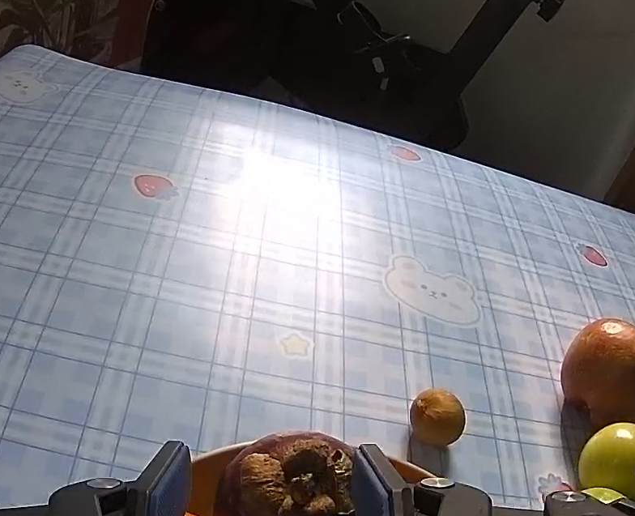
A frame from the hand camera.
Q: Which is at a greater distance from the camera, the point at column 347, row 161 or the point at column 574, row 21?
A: the point at column 574, row 21
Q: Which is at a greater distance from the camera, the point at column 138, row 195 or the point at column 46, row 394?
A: the point at column 138, row 195
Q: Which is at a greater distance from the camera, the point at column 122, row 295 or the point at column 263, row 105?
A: the point at column 263, row 105
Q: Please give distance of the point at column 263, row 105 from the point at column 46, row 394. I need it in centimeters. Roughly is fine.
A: ~33 cm
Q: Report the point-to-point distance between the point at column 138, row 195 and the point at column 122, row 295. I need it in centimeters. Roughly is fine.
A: ~9 cm
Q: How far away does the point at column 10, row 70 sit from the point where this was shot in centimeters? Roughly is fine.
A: ~45 cm
